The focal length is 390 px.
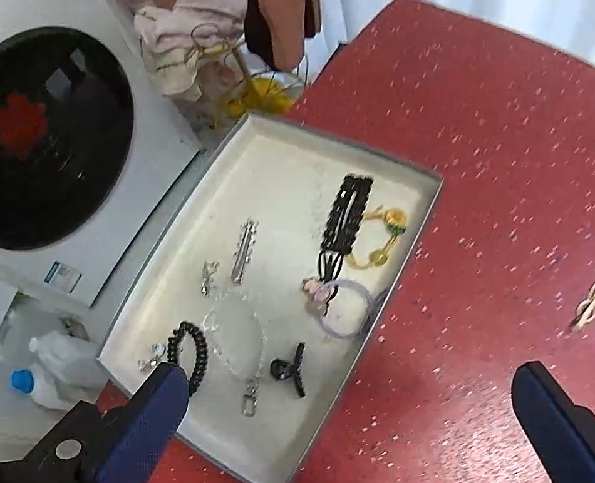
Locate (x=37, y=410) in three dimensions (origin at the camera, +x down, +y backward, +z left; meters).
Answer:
(0.410, -0.749, 0.681)

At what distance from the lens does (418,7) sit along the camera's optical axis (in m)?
0.454

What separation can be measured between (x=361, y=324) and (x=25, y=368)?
0.949 meters

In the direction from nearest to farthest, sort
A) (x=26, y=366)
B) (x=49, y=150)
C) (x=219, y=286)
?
(x=219, y=286) → (x=49, y=150) → (x=26, y=366)

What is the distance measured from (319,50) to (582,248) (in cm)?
76.4

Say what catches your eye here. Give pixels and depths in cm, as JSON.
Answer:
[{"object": "tray", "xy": [317, 398], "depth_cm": 28.6}]

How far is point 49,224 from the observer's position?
30.34 inches

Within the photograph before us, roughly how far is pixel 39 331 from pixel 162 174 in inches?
22.36

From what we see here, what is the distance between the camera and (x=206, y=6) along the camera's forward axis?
2.043 ft

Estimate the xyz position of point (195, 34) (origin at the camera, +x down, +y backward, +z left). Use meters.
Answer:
(-0.376, -0.618, 0.196)

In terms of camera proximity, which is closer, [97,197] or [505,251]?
[505,251]

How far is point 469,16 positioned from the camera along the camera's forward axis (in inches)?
16.95

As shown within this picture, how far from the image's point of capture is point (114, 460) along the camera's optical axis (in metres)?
0.068

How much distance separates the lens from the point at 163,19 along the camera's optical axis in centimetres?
59.4

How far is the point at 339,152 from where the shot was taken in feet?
1.161

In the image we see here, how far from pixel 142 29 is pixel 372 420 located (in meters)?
0.726

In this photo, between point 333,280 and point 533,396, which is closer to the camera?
point 533,396

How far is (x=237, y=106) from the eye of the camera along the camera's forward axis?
1115 mm
